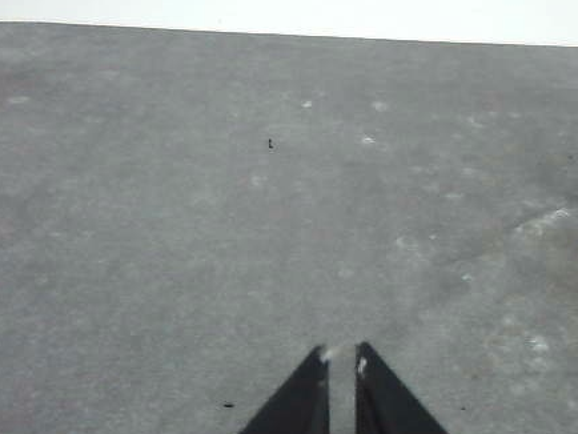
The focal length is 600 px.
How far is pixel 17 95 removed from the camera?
53.2 centimetres

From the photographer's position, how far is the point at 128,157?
1.454 feet

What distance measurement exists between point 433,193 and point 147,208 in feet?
0.619

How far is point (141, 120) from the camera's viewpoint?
1.627 ft

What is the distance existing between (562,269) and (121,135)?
32.7 cm

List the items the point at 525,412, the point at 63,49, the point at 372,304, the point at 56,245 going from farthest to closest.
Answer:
the point at 63,49 > the point at 56,245 > the point at 372,304 > the point at 525,412

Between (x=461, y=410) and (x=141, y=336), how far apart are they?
151 mm

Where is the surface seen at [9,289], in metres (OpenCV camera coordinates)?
(-0.141, 0.037, 0.322)

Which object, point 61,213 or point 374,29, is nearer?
point 61,213

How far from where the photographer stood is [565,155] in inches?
18.13

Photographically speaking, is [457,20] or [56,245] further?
[457,20]

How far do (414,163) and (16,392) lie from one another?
0.297m

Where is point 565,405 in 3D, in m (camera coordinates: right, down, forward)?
(0.122, 0.083, 0.258)

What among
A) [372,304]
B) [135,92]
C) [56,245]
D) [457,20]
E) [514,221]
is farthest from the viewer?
[457,20]

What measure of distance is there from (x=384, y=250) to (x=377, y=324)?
6.3 centimetres

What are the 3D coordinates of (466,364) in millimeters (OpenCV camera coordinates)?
(84, 69, 279)

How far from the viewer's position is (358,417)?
0.112 meters

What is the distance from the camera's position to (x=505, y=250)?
1.159 feet

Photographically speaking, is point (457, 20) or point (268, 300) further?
point (457, 20)

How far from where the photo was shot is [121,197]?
1.304 feet

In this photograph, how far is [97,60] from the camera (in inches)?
23.90

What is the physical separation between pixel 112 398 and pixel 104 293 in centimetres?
7.0

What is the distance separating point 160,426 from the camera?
251 mm
